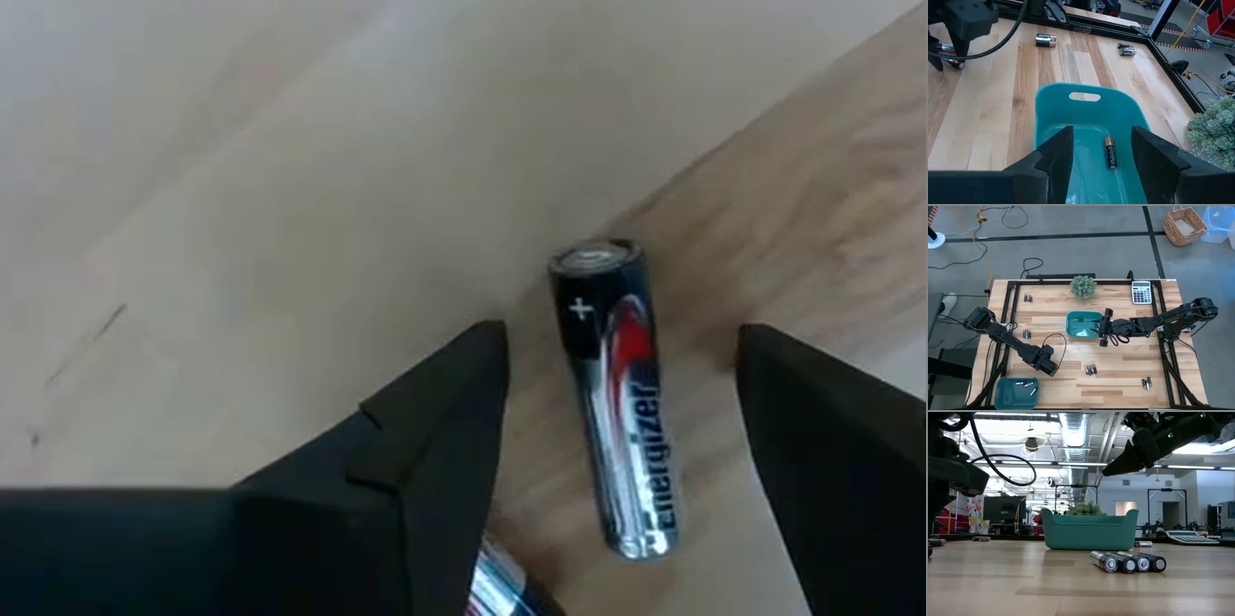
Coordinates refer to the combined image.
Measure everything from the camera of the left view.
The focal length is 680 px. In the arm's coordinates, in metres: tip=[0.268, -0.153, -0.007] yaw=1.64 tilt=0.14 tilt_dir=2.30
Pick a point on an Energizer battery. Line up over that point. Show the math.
Energizer battery: pixel (615, 399)
Where the gripper would land: (615, 363)
Gap right in the picture ≈ -0.003 m
Gap up in the picture ≈ 0.001 m
Picture right, in the arm's axes = (cos(yaw), sin(yaw)) = (cos(1.64), sin(1.64)) = (-0.069, 0.998)
Picture up, in the arm's axes = (-sin(yaw), cos(yaw)) = (-0.998, -0.069)
Move = gap right × picture right + gap up × picture up = -0.003 × (-0.069, 0.998) + 0.001 × (-0.998, -0.069) = (-0.001, -0.003) m
Goal = tip + move = (0.268, -0.153) + (-0.001, -0.003) = (0.267, -0.156) m
Length of the move = √((-0.001)² + (-0.003)²) = 0.003 m
Lined up to begin with (within 0.02 m)? 0.003 < 0.02, so yes
